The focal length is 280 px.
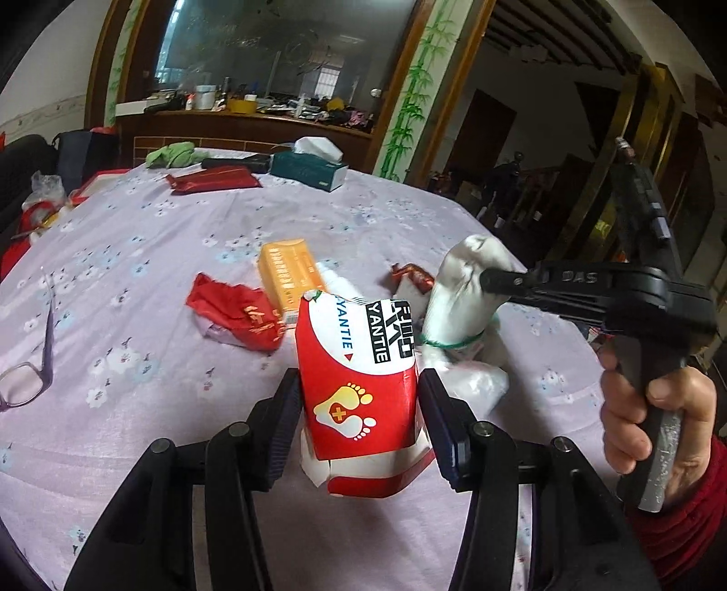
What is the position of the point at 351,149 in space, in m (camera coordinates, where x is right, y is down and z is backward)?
(-0.044, -0.633, -1.035)

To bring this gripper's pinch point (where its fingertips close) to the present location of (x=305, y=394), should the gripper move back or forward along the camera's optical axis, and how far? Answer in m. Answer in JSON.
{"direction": "back", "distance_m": 0.027}

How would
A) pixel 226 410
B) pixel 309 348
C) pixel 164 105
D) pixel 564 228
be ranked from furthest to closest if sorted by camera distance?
1. pixel 564 228
2. pixel 164 105
3. pixel 226 410
4. pixel 309 348

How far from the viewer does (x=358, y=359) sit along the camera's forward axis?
106 millimetres

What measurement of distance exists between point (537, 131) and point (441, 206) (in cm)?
504.2

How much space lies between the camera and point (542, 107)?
11.017 ft

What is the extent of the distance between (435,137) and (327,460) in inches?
50.52

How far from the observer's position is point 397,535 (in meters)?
0.12

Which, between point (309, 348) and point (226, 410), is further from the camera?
point (226, 410)

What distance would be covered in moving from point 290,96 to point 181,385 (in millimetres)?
1235

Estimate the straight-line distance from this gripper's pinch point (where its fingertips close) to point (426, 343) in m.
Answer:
0.10

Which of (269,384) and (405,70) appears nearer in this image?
(269,384)

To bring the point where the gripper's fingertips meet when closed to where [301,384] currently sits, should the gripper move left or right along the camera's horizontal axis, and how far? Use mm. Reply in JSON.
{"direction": "left", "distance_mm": 24}

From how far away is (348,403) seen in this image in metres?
0.10

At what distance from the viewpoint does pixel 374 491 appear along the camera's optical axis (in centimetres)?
10.2

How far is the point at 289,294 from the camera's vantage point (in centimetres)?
22.8

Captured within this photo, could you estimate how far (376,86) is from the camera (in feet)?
3.14

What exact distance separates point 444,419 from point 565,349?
0.38m

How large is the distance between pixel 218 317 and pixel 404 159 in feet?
4.29

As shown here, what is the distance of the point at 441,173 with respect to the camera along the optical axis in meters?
4.43

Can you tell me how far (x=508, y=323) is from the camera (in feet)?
1.13

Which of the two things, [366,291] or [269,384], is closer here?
[269,384]

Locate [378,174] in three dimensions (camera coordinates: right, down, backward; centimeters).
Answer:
(8.0, -63.1, -127.9)

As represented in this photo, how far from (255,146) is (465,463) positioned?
3.839 feet

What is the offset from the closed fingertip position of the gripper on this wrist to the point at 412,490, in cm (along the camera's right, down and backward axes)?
(3.2, 8.5, -1.7)

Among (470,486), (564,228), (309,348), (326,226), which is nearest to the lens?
(470,486)

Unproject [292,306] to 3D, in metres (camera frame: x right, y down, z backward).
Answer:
(-0.056, 0.003, -0.218)
